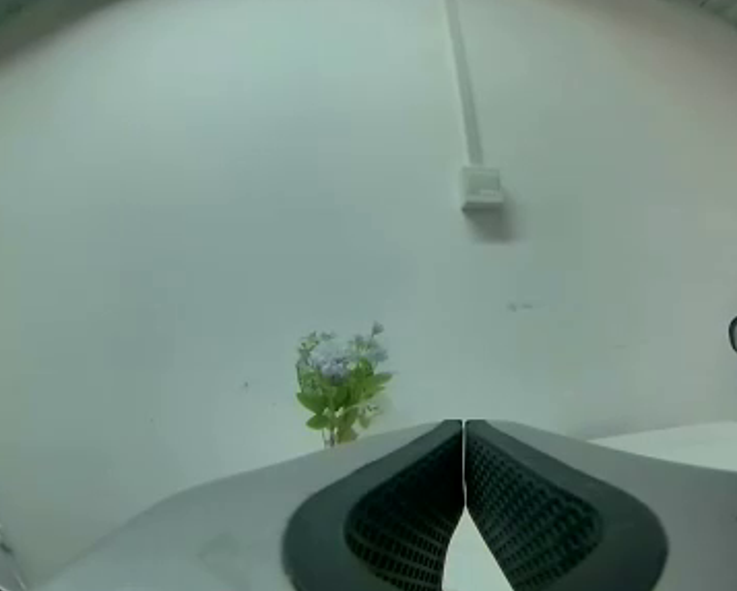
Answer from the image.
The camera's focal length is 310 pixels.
Pixel (186, 116) lies at roughly six hundred fifty-eight millimetres from the camera.
The distance between the lens and pixel (641, 42) is five hundred ninety-seven millimetres.
The depth at pixel (610, 7) is six hundred thirteen millimetres.
Relative to the camera, pixel (479, 42) sits at a depth of six hundred twenty-eight millimetres.
